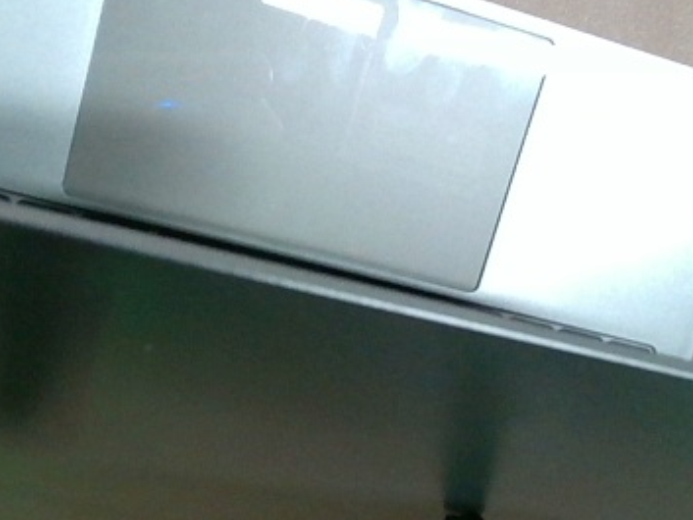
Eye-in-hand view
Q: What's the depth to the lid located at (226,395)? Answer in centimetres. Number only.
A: 11.1
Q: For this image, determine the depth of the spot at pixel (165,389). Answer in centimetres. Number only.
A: 11.0
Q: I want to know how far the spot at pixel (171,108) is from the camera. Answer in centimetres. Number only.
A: 22.0
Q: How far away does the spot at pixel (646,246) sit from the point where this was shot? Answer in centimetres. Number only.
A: 26.3
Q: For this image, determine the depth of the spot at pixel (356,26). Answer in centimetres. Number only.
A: 22.7
